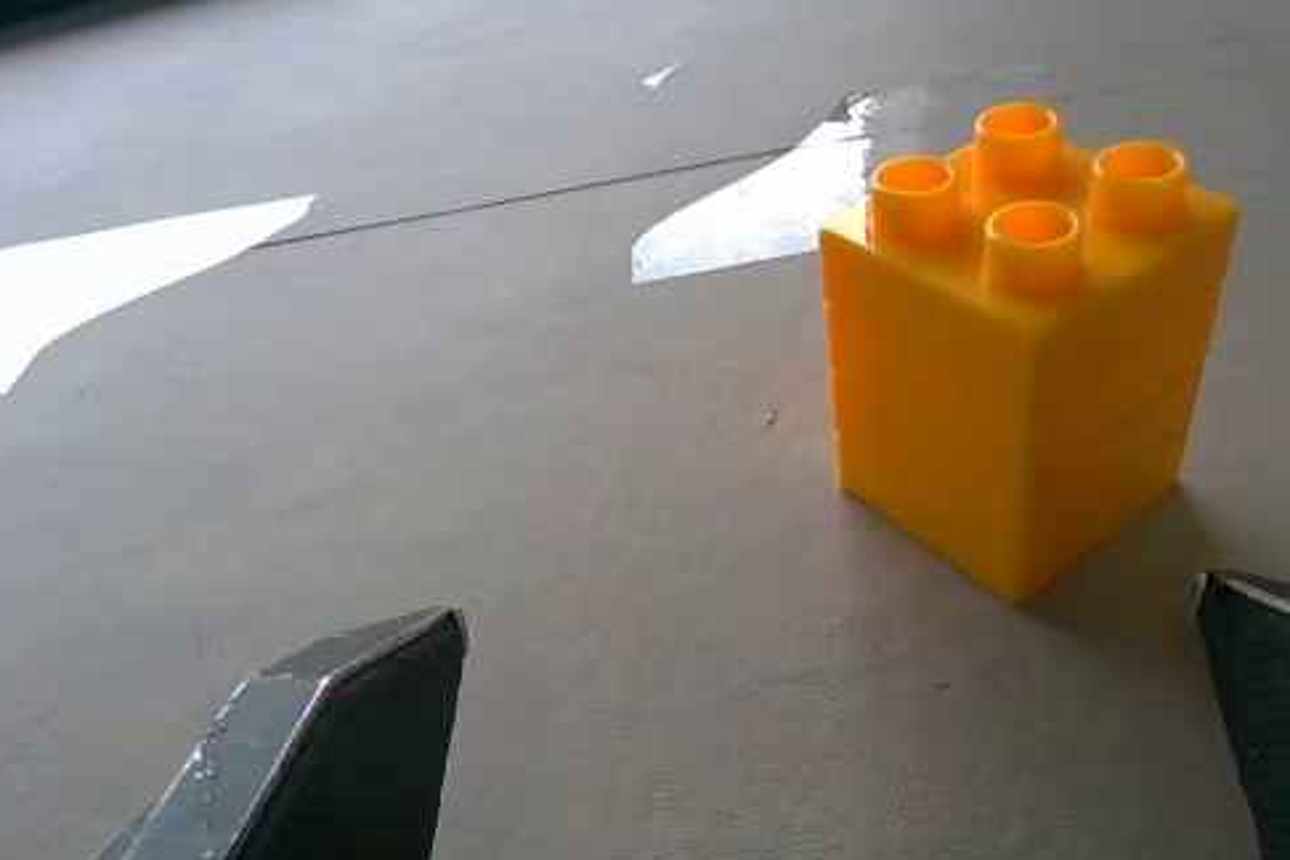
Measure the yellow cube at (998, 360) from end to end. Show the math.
Real size: about 5.2 cm
Edges: (951, 563), (1055, 116)
Apparent size = sqrt((1055 - 951)^2 + (563 - 116)^2) = 459 px
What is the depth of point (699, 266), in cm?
18.9
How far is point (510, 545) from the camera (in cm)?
14.3
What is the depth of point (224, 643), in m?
0.138
